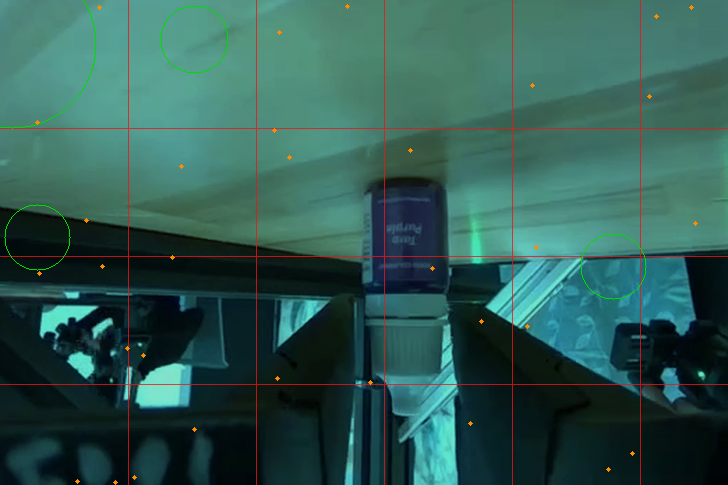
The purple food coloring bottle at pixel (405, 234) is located 2.6cm from the end effector's fingertips.
